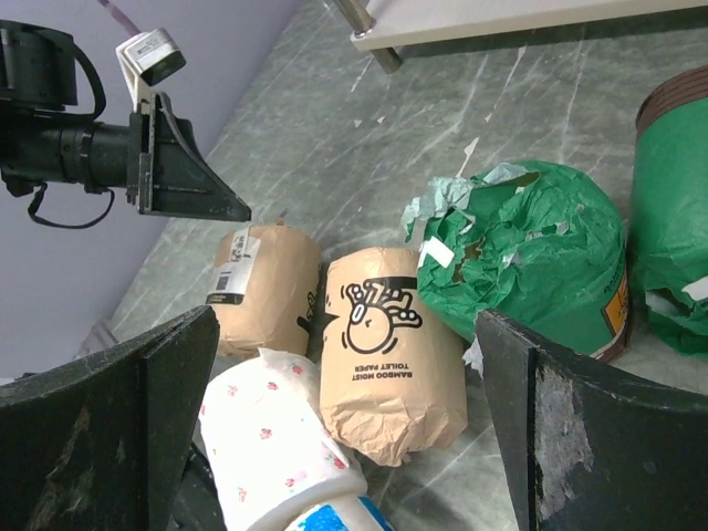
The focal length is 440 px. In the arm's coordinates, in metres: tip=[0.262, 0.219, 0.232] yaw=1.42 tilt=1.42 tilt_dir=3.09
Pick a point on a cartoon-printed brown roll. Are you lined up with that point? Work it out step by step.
Cartoon-printed brown roll: at (388, 344)
Going straight down, the gripper lands at: (532, 411)
Error right in the image ≈ -0.061 m
Error up in the image ≈ 0.035 m
Image right, in the arm's axes = (cos(yaw), sin(yaw)) = (cos(1.42), sin(1.42)) = (0.150, 0.989)
Image up, in the arm's axes = (-sin(yaw), cos(yaw)) = (-0.989, 0.150)
Move = error right × image right + error up × image up = -0.061 × (0.150, 0.989) + 0.035 × (-0.989, 0.150) = (-0.044, -0.055) m
Target = tip + move = (0.262, 0.219) + (-0.044, -0.055) = (0.218, 0.164) m
Distance to move = √((-0.044)² + (-0.055)²) = 0.070 m
Lined up (within 0.02 m)? 0.070 ≥ 0.02, so no
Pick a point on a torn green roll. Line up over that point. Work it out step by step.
Torn green roll: at (531, 253)
Going straight down, the gripper lands at: (532, 411)
Error right in the image ≈ 0.048 m
Error up in the image ≈ 0.043 m
Image right, in the arm's axes = (cos(yaw), sin(yaw)) = (cos(1.42), sin(1.42)) = (0.150, 0.989)
Image up, in the arm's axes = (-sin(yaw), cos(yaw)) = (-0.989, 0.150)
Move = error right × image right + error up × image up = 0.048 × (0.150, 0.989) + 0.043 × (-0.989, 0.150) = (-0.035, 0.054) m
Target = tip + move = (0.262, 0.219) + (-0.035, 0.054) = (0.227, 0.273) m
Distance to move = √((-0.035)² + 0.054²) = 0.064 m
Lined up before moving (within 0.02 m)? 0.064 ≥ 0.02, so no
